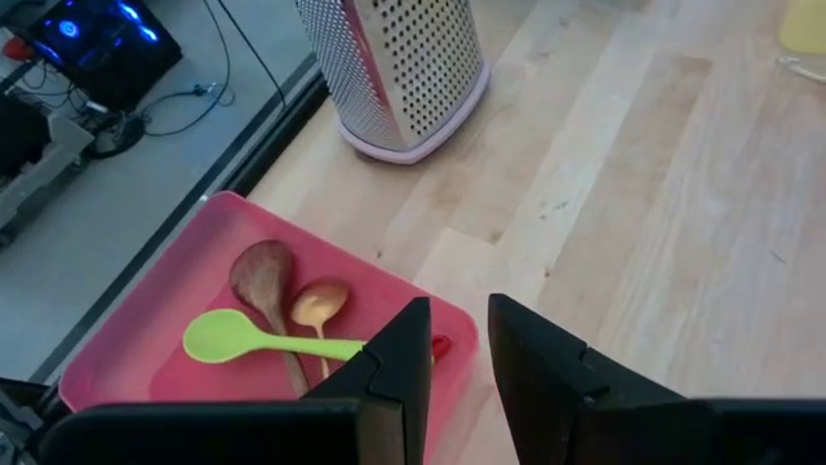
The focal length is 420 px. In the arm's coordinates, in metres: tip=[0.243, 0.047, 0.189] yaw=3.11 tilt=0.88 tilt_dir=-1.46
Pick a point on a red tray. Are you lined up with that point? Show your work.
Red tray: pixel (129, 355)
Going straight down, the gripper lands at: (484, 413)
Offset right in the image: about -0.302 m
Offset up in the image: about 0.050 m
Image right, in the arm's axes = (cos(yaw), sin(yaw)) = (cos(3.11), sin(3.11)) = (-1.000, 0.032)
Image up, in the arm's axes = (-sin(yaw), cos(yaw)) = (-0.032, -1.000)
Move = offset right * image right + offset up * image up = -0.302 * (-1.000, 0.032) + 0.050 * (-0.032, -1.000) = (0.300, -0.060) m
Target = tip + move = (0.243, 0.047) + (0.300, -0.060) = (0.543, -0.013) m
Length of the move = sqrt(0.300^2 + (-0.060)^2) = 0.306 m
Lined up (within 0.02 m)? 0.306 >= 0.02, so no
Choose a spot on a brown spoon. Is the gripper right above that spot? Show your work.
Brown spoon: pixel (265, 274)
Going straight down, the gripper lands at: (484, 413)
Offset right in the image: about -0.180 m
Offset up in the image: about 0.112 m
Image right, in the arm's axes = (cos(yaw), sin(yaw)) = (cos(3.11), sin(3.11)) = (-1.000, 0.032)
Image up, in the arm's axes = (-sin(yaw), cos(yaw)) = (-0.032, -1.000)
Move = offset right * image right + offset up * image up = -0.180 * (-1.000, 0.032) + 0.112 * (-0.032, -1.000) = (0.176, -0.118) m
Target = tip + move = (0.243, 0.047) + (0.176, -0.118) = (0.419, -0.071) m
Length of the move = sqrt(0.176^2 + (-0.118)^2) = 0.212 m
Lined up (within 0.02 m)? 0.212 >= 0.02, so no
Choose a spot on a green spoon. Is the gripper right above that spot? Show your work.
Green spoon: pixel (252, 339)
Going straight down, the gripper lands at: (484, 413)
Offset right in the image: about -0.178 m
Offset up in the image: about 0.055 m
Image right, in the arm's axes = (cos(yaw), sin(yaw)) = (cos(3.11), sin(3.11)) = (-1.000, 0.032)
Image up, in the arm's axes = (-sin(yaw), cos(yaw)) = (-0.032, -1.000)
Move = offset right * image right + offset up * image up = -0.178 * (-1.000, 0.032) + 0.055 * (-0.032, -1.000) = (0.176, -0.061) m
Target = tip + move = (0.243, 0.047) + (0.176, -0.061) = (0.419, -0.014) m
Length of the move = sqrt(0.176^2 + (-0.061)^2) = 0.186 m
Lined up (within 0.02 m)? 0.186 >= 0.02, so no
